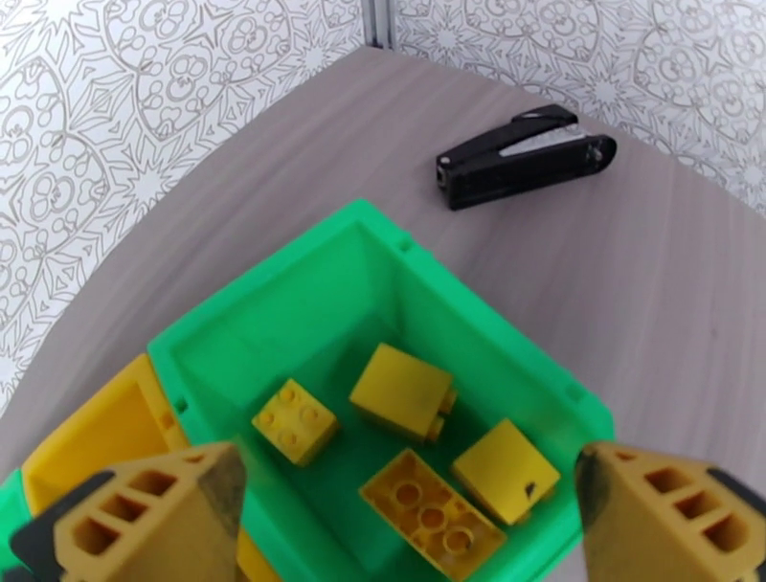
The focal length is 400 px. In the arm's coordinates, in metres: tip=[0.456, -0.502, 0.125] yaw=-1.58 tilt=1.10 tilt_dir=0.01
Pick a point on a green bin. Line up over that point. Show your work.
Green bin: at (450, 297)
Spot straight below the gripper: (413, 497)
Gap right in the image ≈ 0.015 m
Gap up in the image ≈ 0.069 m
Image right, in the arm's axes = (cos(yaw), sin(yaw)) = (cos(-1.58), sin(-1.58)) = (-0.009, -1.000)
Image up, in the arm's axes = (-sin(yaw), cos(yaw)) = (1.000, -0.009)
Move = gap right * image right + gap up * image up = 0.015 * (-0.009, -1.000) + 0.069 * (1.000, -0.009) = (0.069, -0.016) m
Goal = tip + move = (0.456, -0.502) + (0.069, -0.016) = (0.525, -0.518) m
Distance to move = sqrt(0.069^2 + (-0.016)^2) = 0.071 m
Lined up already (within 0.02 m)? 0.071 >= 0.02, so no
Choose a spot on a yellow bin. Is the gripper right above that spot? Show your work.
Yellow bin: at (86, 440)
Spot straight below the gripper: (413, 497)
Gap right in the image ≈ -0.153 m
Gap up in the image ≈ 0.000 m
Image right, in the arm's axes = (cos(yaw), sin(yaw)) = (cos(-1.58), sin(-1.58)) = (-0.009, -1.000)
Image up, in the arm's axes = (-sin(yaw), cos(yaw)) = (1.000, -0.009)
Move = gap right * image right + gap up * image up = -0.153 * (-0.009, -1.000) + 0.000 * (1.000, -0.009) = (0.001, 0.153) m
Goal = tip + move = (0.456, -0.502) + (0.001, 0.153) = (0.457, -0.349) m
Distance to move = sqrt(0.001^2 + 0.153^2) = 0.153 m
Lined up (within 0.02 m)? 0.153 >= 0.02, so no
